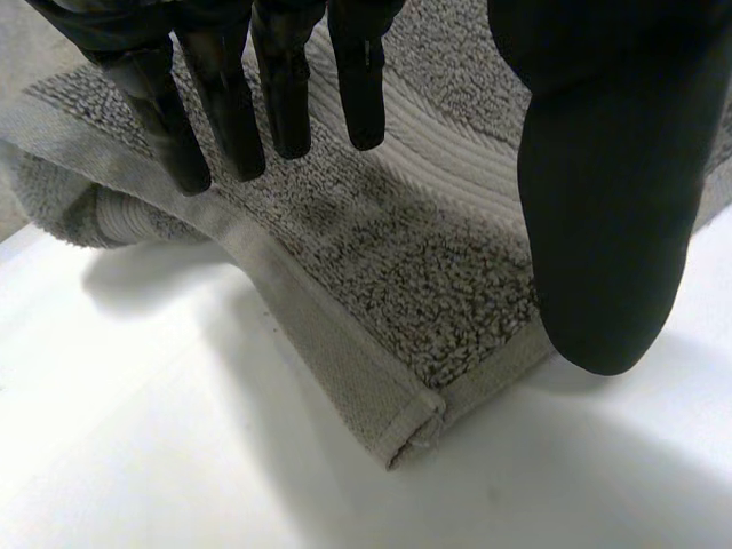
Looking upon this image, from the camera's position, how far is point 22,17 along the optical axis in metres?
0.52

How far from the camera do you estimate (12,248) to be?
502 millimetres

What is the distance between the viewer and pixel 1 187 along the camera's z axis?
21.63 inches

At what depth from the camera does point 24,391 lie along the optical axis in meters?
0.23
